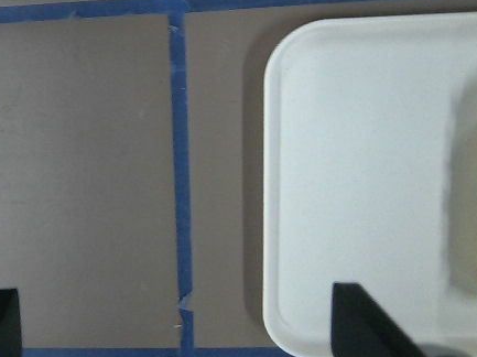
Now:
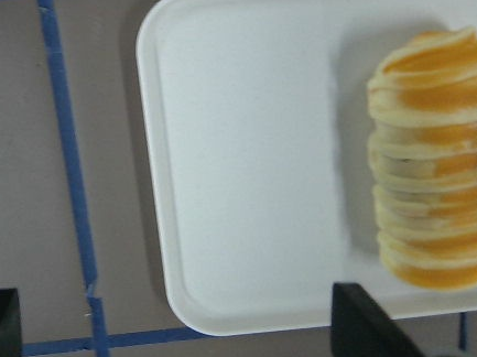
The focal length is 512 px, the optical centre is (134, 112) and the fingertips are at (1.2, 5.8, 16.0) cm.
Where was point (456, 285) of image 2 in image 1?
out of view
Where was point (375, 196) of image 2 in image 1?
out of view
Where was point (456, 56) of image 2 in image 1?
out of view
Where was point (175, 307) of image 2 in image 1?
[268, 327]
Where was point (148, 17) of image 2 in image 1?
[280, 44]
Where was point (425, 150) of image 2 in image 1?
out of view
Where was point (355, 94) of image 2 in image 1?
[472, 136]
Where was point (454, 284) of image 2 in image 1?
out of view
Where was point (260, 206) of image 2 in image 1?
[363, 237]
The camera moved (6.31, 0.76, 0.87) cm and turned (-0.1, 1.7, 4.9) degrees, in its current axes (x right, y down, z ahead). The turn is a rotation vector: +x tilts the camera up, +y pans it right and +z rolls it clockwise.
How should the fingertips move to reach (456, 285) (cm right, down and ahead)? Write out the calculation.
Same point in image 1: out of view, so can't triangulate
Depth ≈ 26.9 cm
Right of the camera = (x - centre x) · depth / focal length = (456 - 134) · 26.9 / 512 = 16.9 cm
Down from the camera = (y - centre y) · depth / focal length = (285 - 112) · 26.9 / 512 = 9.1 cm
From the fingertips = (right, down, depth) - fingertips = (16.9, 9.1, 26.9) - (1.2, 5.8, 16.0) = (15.7, 3.3, 10.9) cm
Between the fingers? no
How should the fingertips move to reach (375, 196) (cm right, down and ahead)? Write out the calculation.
Same point in image 1: out of view, so can't triangulate
Depth ≈ 29.4 cm
Right of the camera = (x - centre x) · depth / focal length = (375 - 134) · 29.4 / 512 = 13.8 cm
Down from the camera = (y - centre y) · depth / focal length = (196 - 112) · 29.4 / 512 = 4.8 cm
From the fingertips = (right, down, depth) - fingertips = (13.8, 4.8, 29.4) - (1.2, 5.8, 16.0) = (12.6, -1.0, 13.4) cm
Between the fingers? no
